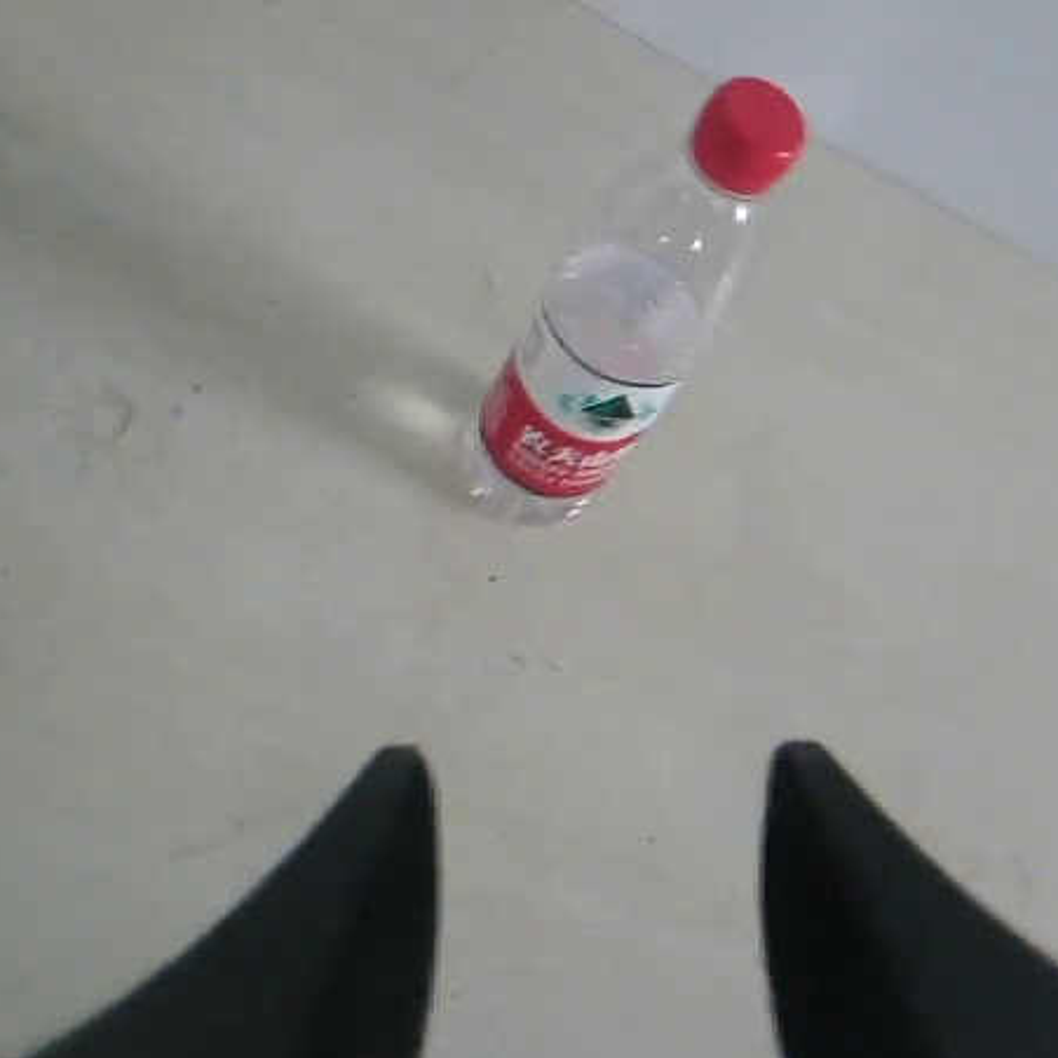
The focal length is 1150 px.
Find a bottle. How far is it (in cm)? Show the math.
Pixel: (632, 306)
Edges: (567, 259), (710, 344)
Size in the image = √((710 - 567)² + (344 - 259)²) = 166 px
Actual size ≈ 6.0 cm
Depth = focal length × actual size / size in the image = 1150 × 6.0 / 166 = 41.6 cm
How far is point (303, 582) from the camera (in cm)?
47.2
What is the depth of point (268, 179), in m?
0.556
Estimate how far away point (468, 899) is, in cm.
43.9
